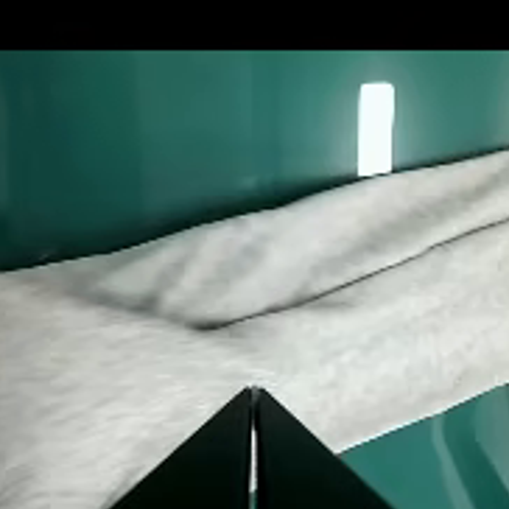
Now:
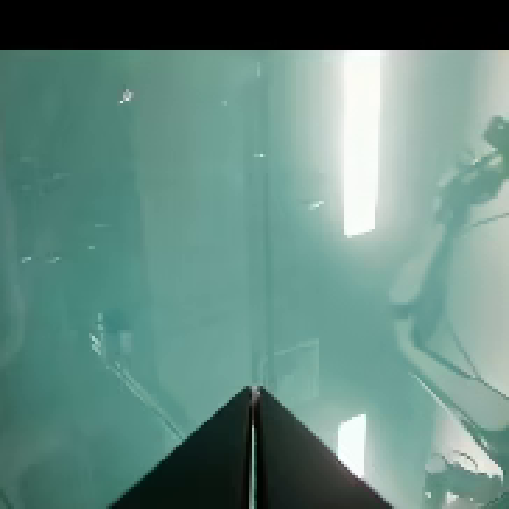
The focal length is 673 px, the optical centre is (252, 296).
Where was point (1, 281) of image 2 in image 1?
out of view
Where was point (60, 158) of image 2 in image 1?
out of view
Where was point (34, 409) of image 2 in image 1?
out of view
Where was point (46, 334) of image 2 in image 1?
out of view
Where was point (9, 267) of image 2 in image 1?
out of view
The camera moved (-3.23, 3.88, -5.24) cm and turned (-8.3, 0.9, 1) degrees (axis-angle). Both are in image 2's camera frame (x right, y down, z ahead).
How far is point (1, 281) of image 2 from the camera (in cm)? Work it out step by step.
Same point in image 1: out of view, so can't triangulate
Depth ≈ 32.1 cm
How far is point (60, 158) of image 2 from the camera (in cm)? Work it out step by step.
Same point in image 1: out of view, so can't triangulate
Depth ≈ 31.4 cm
